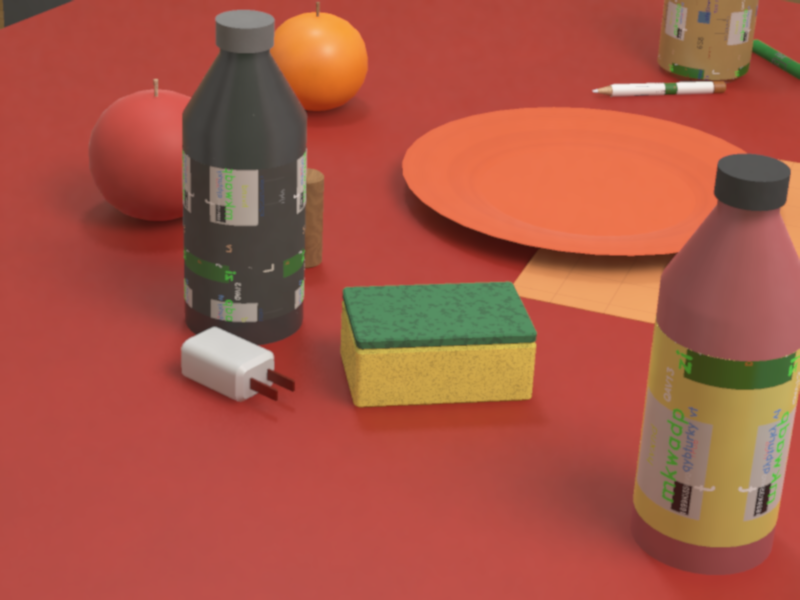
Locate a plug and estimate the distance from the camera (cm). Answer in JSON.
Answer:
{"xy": [232, 366], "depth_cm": 87.8}

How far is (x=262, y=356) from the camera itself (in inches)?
34.92

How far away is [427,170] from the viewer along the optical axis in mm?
1132

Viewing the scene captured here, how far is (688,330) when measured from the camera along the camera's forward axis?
0.73m

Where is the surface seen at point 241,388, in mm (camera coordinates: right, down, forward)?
(-80, 45, 880)

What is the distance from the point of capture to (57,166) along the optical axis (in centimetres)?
114.7

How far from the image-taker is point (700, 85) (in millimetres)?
1318

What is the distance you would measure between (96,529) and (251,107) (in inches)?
9.20

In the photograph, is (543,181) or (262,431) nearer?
(262,431)

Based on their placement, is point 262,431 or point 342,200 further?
point 342,200

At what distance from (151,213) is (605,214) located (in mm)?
284

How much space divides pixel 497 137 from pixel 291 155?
320 millimetres

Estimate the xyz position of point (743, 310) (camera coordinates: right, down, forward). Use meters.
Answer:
(0.140, 0.004, 0.714)

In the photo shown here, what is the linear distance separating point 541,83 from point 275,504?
1.992ft

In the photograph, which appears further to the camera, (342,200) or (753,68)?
(753,68)

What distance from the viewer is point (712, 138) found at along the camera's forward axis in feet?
3.93

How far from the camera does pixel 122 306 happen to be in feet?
3.20

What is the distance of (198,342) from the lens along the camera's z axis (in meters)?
0.90
